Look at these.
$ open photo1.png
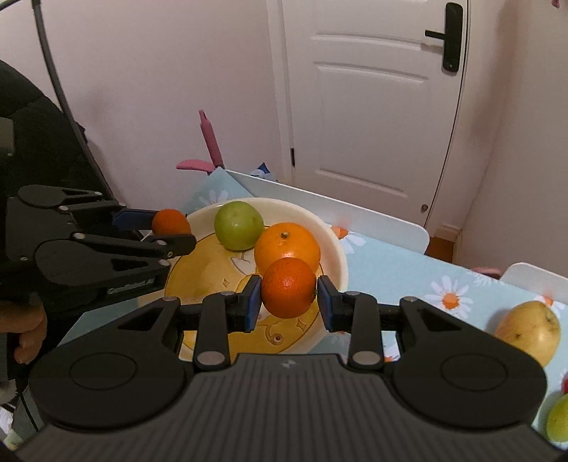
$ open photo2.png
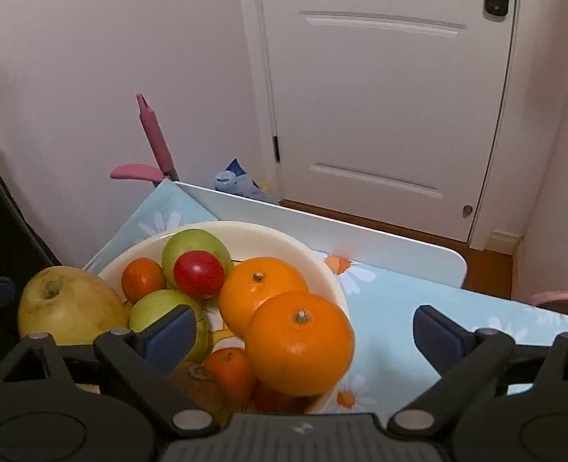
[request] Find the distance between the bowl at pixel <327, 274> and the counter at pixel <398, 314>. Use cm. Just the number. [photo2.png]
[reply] 6.5
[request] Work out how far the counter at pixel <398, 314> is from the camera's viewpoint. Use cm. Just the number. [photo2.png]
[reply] 26.9
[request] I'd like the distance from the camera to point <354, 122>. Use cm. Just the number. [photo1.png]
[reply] 111.6
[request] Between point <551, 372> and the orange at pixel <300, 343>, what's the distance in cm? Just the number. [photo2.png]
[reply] 13.2
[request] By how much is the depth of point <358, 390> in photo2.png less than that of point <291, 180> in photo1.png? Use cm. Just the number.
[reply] 131.3
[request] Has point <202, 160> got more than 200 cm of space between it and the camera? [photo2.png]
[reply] No
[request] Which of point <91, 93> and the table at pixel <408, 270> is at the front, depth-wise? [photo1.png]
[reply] table at pixel <408, 270>
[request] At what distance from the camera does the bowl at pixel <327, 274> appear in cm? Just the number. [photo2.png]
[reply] 26.1
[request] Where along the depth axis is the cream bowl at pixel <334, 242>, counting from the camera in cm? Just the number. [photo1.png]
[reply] 25.3
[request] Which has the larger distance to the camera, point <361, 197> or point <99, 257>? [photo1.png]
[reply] point <361, 197>
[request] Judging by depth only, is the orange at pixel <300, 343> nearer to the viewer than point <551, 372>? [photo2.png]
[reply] No
